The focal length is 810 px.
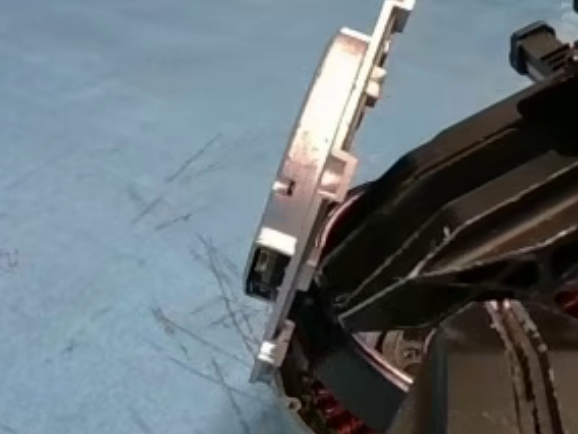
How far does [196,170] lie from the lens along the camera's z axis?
0.316m

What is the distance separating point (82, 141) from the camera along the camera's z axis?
1.083 ft

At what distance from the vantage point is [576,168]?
0.453ft

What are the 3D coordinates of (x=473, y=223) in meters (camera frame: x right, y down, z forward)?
(0.031, 0.001, 0.133)

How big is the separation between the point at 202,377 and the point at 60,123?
161 mm

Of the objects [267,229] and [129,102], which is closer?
[267,229]

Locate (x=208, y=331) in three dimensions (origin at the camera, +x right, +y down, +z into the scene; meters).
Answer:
(-0.022, 0.033, 0.237)

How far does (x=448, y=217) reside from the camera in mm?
136

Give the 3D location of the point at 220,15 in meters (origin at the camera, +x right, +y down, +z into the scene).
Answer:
(-0.036, -0.112, 0.464)

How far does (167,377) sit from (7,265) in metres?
0.072

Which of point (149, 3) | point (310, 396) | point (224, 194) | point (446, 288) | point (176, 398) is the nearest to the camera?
point (446, 288)

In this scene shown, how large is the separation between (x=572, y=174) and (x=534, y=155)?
0.87 inches

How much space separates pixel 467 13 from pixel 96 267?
0.329m

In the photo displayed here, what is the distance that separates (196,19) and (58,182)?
18.3cm

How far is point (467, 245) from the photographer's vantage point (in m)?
0.131

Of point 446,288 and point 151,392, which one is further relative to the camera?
point 151,392

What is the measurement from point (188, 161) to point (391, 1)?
7.92 inches

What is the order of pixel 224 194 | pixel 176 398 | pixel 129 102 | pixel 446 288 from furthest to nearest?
pixel 129 102 > pixel 224 194 > pixel 176 398 > pixel 446 288

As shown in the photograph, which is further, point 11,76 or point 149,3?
point 149,3

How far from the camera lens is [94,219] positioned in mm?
284

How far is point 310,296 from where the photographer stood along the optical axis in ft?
0.547

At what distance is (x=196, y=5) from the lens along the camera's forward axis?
476 mm

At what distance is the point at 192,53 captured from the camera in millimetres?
415
